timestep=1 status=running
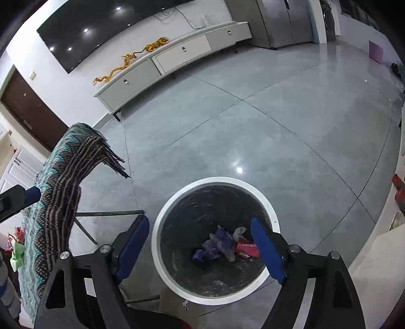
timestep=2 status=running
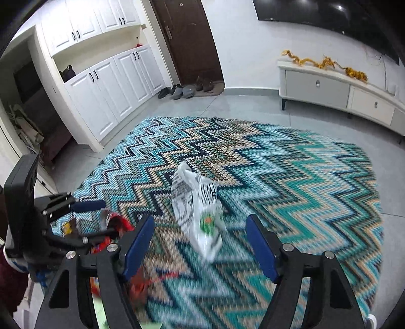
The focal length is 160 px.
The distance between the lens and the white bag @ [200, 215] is 14 cm.
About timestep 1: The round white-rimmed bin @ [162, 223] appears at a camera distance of 32 cm.
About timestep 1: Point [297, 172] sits 52 cm from the camera.
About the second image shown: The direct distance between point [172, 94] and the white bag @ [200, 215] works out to 217 cm.
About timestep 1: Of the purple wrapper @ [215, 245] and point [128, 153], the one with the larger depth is point [128, 153].
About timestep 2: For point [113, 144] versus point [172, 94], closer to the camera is point [113, 144].
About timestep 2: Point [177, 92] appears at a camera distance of 190 cm.
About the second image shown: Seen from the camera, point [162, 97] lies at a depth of 216 cm.
